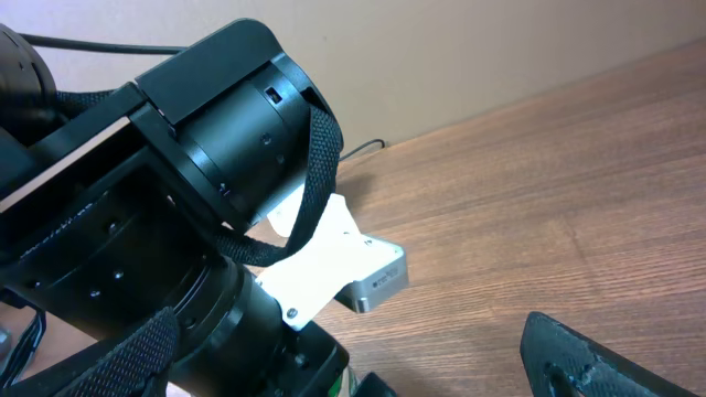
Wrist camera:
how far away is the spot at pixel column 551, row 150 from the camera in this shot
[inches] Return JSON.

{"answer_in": 16.2}

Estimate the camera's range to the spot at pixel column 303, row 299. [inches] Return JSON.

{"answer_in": 6.9}

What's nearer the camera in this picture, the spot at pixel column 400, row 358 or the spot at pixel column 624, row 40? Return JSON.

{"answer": "spot at pixel column 400, row 358"}

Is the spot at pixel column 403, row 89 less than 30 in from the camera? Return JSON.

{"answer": true}

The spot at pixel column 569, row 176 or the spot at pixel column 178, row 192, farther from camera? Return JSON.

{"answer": "spot at pixel column 569, row 176"}

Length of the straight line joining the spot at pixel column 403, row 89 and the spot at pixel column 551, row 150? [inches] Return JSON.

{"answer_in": 9.7}

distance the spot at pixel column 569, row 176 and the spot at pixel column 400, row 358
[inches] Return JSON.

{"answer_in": 9.8}

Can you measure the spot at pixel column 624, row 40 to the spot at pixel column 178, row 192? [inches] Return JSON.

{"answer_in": 24.1}

